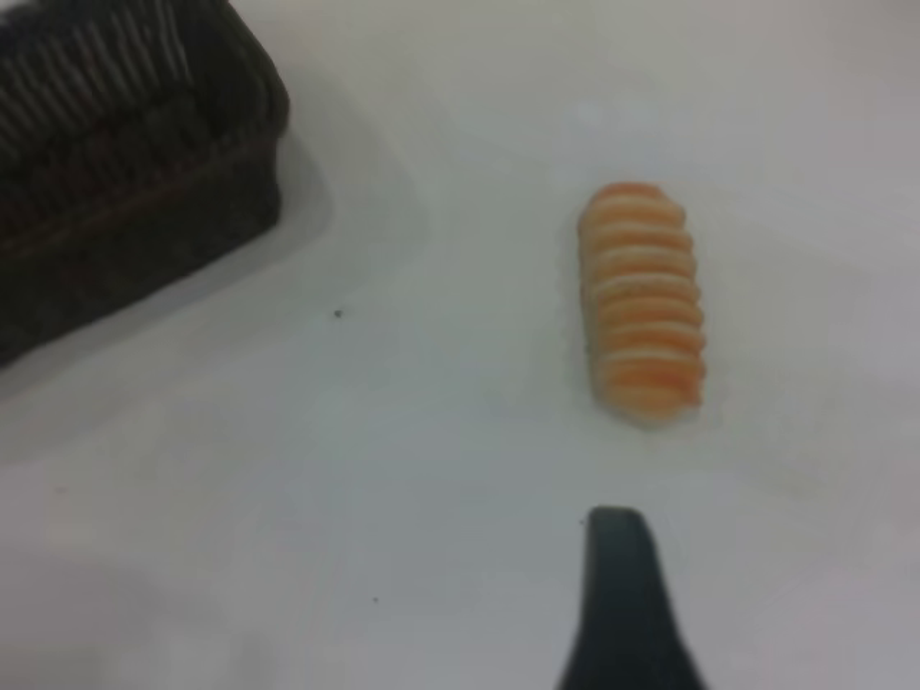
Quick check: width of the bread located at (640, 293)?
around 0.06m
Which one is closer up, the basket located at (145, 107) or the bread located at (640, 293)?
the bread
